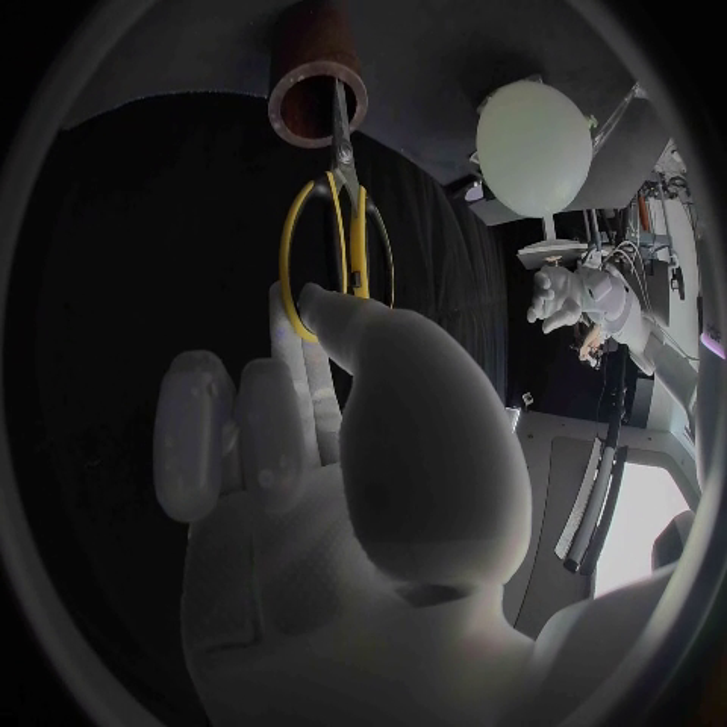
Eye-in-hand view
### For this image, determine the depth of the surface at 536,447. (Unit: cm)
171 centimeters

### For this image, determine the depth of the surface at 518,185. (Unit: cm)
17 centimeters

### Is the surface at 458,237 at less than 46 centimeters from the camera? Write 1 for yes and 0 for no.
0

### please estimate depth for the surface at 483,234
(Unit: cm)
151 centimeters

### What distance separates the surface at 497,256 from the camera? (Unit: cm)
182 centimeters

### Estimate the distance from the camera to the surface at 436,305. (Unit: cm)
97 centimeters

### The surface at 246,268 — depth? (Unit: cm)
41 centimeters

